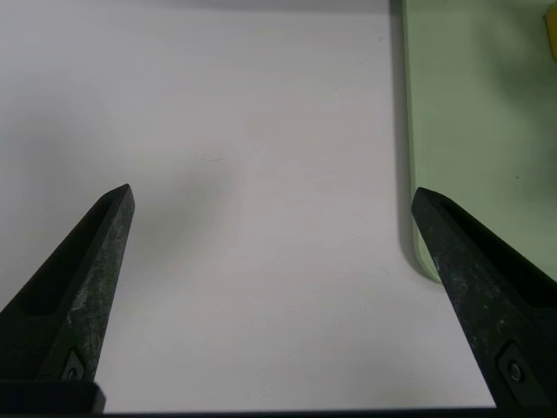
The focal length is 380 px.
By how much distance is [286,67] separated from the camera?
30.7cm

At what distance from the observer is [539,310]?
0.263 ft

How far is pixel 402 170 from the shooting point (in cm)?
30.0

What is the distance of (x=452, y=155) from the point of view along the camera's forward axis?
304 mm

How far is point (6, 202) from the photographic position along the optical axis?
0.869ft

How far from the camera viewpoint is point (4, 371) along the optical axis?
5.9cm

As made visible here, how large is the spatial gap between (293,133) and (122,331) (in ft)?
0.641

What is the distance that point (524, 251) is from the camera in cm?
29.6

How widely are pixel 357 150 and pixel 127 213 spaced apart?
0.222 m

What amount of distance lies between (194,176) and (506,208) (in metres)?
0.241

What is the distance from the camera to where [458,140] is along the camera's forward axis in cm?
30.7

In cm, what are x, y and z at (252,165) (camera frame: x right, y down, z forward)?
(-2.0, -3.4, 28.9)

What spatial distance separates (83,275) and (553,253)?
1.089 ft

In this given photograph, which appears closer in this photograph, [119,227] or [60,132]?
[119,227]

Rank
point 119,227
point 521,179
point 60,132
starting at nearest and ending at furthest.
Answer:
point 119,227, point 60,132, point 521,179

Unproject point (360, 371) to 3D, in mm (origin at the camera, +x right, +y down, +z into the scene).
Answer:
(57, 115, 269)

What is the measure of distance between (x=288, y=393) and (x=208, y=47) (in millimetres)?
273

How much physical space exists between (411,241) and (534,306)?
0.208m

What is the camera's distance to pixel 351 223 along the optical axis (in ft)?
0.945

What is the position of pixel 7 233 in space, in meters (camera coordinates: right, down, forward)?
(-0.202, 0.018, 0.261)

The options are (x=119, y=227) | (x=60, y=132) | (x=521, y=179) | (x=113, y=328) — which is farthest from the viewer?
(x=521, y=179)

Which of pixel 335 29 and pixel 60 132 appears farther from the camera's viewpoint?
pixel 335 29
